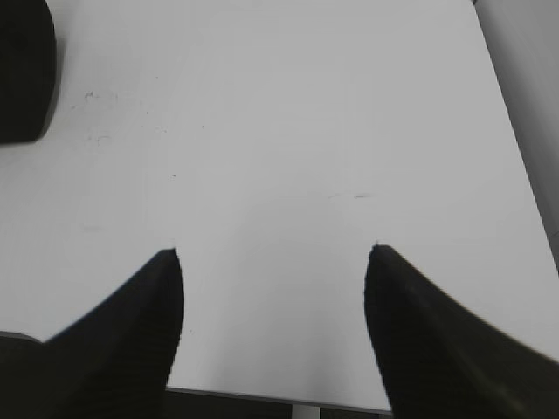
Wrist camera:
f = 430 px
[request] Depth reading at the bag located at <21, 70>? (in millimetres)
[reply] The camera is separated from the bag located at <21, 70> by 350 mm.
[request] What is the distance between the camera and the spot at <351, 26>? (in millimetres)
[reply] The camera's distance to the spot at <351, 26> comes out to 491 mm.
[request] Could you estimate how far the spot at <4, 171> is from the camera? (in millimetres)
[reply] The range from the camera to the spot at <4, 171> is 358 mm.
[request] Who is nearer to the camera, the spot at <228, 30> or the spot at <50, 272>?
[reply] Comparing the spot at <228, 30> and the spot at <50, 272>, the smaller distance from the camera belongs to the spot at <50, 272>.
